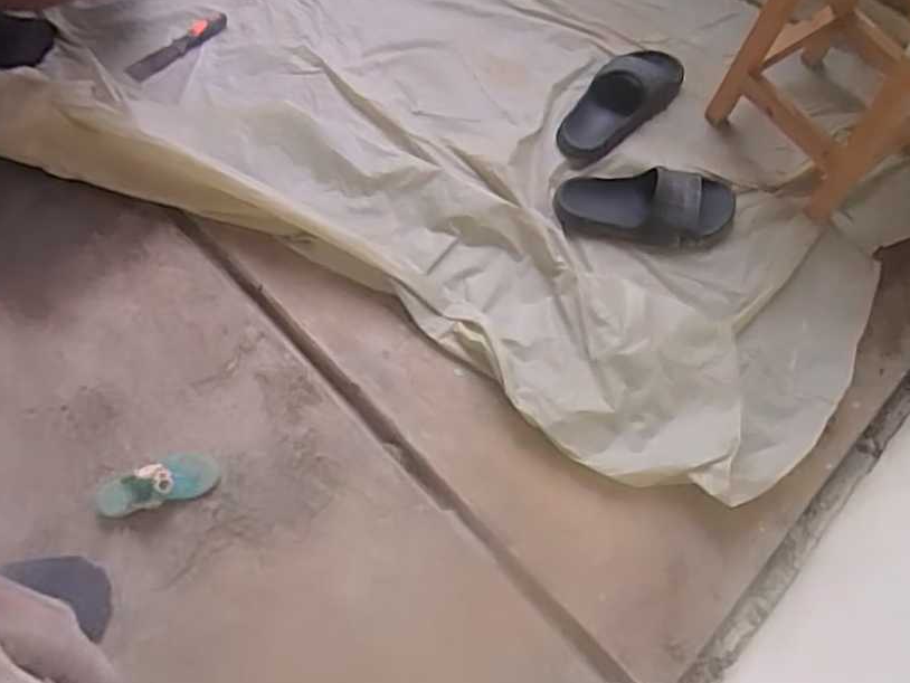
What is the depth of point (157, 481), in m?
0.974
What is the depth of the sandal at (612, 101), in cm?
139.4
